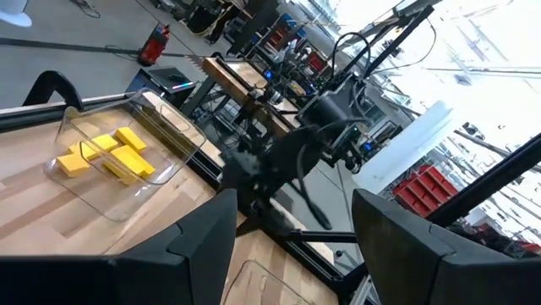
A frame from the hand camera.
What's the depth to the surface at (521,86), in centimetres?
Roughly 364.2 centimetres from the viewpoint.
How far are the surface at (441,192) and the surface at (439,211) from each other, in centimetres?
Just about 474.9 centimetres.
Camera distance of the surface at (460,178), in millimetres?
Somewhere near 4525 millimetres.
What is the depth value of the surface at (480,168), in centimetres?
About 437.0 centimetres from the camera.
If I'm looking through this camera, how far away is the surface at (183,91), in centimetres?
It's roughly 192.9 centimetres from the lens.
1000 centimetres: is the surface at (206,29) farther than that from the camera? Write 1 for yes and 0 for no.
0
